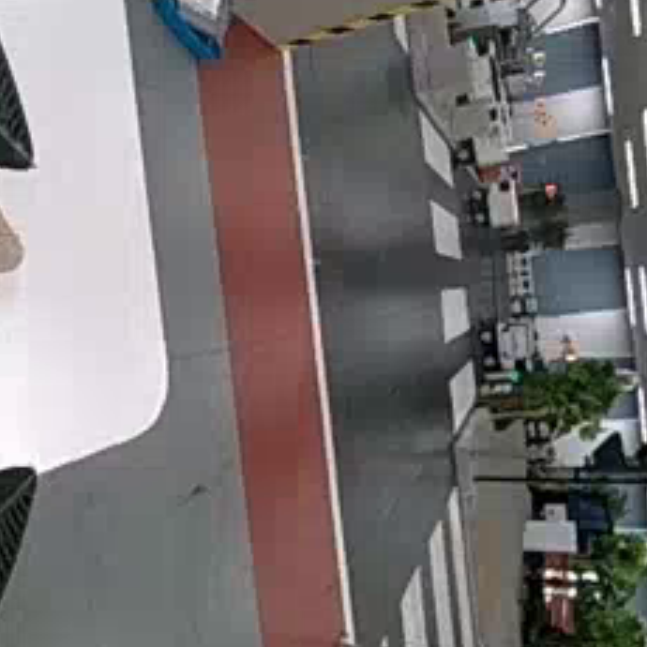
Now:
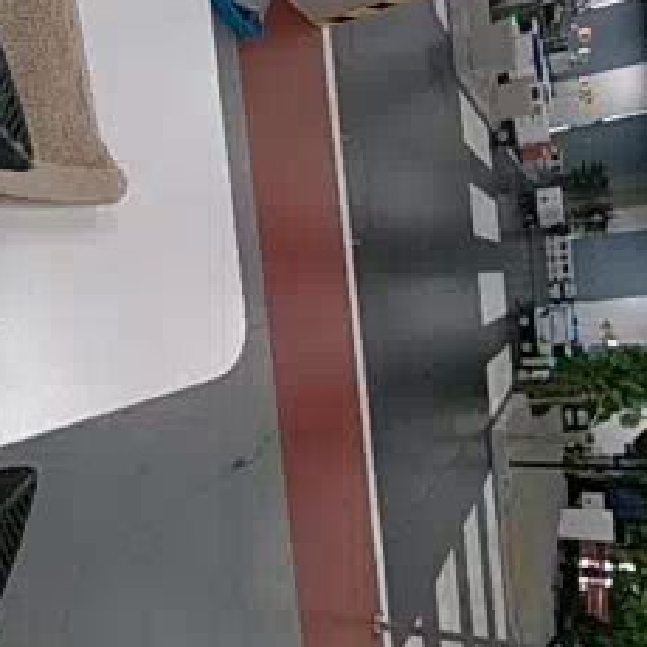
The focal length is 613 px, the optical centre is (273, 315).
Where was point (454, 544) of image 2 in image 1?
[419, 562]
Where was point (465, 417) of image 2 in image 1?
[429, 433]
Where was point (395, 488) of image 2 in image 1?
[359, 507]
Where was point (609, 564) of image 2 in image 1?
[572, 574]
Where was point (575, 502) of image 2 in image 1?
[538, 514]
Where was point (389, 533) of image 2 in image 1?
[354, 553]
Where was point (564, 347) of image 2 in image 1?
[525, 361]
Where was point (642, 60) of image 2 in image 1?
[594, 83]
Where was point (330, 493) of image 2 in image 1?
[293, 515]
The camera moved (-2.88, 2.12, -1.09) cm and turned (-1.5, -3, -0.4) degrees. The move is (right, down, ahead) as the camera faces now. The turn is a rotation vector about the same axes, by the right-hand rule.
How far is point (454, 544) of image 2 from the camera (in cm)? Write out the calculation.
Same point in image 1: (419, 562)
Lens distortion: small
With the camera's turn undone = (419, 562) rotated by (1.5, 3, 0.4) degrees = (450, 548)
Shift in x = 450 − 454 = -4 px, too small to triangulate
Estimated depth ≈ 441.2 cm
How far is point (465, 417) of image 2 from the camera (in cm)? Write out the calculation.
Same point in image 1: (429, 433)
Lens distortion: small
With the camera's turn undone = (429, 433) rotated by (1.5, 3, 0.4) degrees = (462, 419)
Shift in x = 462 − 465 = -3 px, too small to triangulate
Estimated depth ≈ 515.6 cm
